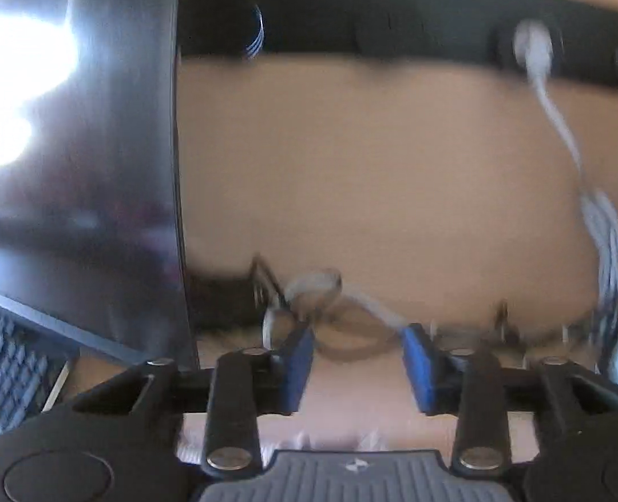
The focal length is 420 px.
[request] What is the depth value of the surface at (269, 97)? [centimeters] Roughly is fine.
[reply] 32 centimetres
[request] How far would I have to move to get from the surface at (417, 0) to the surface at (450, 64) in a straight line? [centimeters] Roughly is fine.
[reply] 5 centimetres
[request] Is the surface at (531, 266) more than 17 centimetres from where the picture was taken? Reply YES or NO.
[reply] YES
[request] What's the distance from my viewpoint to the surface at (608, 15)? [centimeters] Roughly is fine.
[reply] 20 centimetres
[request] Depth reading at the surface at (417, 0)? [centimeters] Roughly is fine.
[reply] 23 centimetres
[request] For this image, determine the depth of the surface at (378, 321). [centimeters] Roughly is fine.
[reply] 37 centimetres
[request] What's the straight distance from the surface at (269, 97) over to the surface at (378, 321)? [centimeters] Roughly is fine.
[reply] 21 centimetres
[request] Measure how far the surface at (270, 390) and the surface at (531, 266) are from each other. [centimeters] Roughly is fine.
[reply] 28 centimetres
